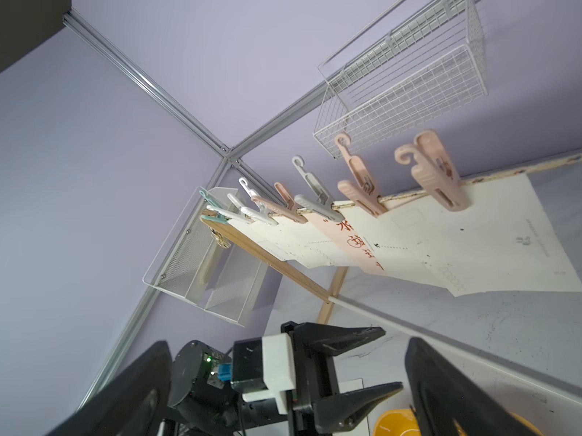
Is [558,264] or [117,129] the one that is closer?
[558,264]

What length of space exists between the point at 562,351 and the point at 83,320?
938mm

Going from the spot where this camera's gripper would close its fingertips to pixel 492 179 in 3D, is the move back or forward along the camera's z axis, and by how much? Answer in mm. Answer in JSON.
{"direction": "forward", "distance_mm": 54}

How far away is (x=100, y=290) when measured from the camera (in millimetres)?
613

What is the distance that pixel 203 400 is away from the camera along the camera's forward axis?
239 mm

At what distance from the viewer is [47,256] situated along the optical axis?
0.56 m

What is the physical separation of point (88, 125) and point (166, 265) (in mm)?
415

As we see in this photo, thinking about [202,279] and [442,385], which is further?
[202,279]

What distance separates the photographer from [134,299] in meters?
0.66

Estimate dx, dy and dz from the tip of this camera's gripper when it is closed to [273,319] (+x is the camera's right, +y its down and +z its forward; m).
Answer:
(-0.062, 0.286, 0.773)

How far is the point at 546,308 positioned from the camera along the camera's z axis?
1.382ft

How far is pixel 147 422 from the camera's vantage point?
0.269ft

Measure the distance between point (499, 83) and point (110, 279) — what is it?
37.85 inches

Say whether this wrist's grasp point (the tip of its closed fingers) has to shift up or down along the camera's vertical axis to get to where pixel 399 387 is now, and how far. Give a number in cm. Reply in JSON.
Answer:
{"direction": "down", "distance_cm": 8.8}

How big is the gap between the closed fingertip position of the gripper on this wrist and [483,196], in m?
0.16

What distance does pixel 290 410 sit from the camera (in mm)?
230

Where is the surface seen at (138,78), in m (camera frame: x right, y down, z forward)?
(-0.468, -0.401, 0.727)

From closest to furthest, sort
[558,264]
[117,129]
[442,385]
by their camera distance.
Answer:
[442,385]
[558,264]
[117,129]

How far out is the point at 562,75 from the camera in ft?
1.40

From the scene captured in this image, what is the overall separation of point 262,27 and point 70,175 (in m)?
0.58

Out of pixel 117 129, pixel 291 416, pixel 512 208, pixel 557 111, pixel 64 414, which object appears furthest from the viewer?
pixel 117 129

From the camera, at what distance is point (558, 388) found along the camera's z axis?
0.37 meters

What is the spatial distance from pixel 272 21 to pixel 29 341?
2.708 feet

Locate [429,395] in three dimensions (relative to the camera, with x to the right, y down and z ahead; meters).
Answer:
(0.046, 0.055, 0.083)

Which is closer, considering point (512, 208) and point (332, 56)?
point (512, 208)

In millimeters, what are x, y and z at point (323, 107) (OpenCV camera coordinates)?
(79, -259, 605)

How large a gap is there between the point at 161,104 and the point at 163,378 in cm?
87.5
